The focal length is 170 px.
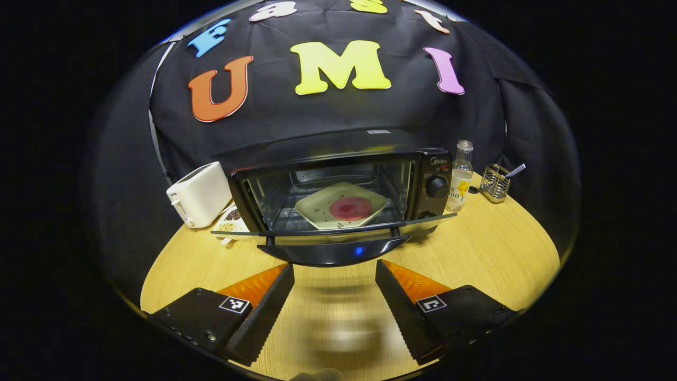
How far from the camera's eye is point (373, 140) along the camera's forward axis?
26.0 cm

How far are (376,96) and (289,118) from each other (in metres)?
0.309

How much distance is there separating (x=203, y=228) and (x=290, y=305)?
1.222 ft

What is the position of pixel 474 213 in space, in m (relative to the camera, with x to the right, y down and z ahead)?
(0.329, 0.052, 0.302)

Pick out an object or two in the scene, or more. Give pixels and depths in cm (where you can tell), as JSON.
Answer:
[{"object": "black electric oven", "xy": [435, 182], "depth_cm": 19.9}, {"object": "clear bottle", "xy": [460, 177]}, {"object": "white toaster", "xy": [198, 193], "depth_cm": 34.1}, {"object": "pale green square plate", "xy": [317, 207], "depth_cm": 31.6}, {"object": "wire holder", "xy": [495, 182]}, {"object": "wooden table", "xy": [476, 248], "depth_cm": 21.8}]

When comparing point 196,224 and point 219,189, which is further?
point 219,189

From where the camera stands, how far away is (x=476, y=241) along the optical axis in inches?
9.18

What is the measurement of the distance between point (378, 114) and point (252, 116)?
432 mm

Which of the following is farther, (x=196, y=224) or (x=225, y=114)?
(x=225, y=114)

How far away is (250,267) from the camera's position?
0.261 m

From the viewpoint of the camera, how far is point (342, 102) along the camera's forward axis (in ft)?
1.578

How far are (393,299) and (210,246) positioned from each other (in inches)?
16.28

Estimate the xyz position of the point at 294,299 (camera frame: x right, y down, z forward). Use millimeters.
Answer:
(-63, 179, 201)

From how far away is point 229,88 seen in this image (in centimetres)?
39.6

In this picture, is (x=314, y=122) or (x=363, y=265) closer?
(x=363, y=265)

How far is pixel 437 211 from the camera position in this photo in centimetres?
23.0

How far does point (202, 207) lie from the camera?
1.159 ft

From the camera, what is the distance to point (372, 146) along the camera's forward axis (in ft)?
0.719
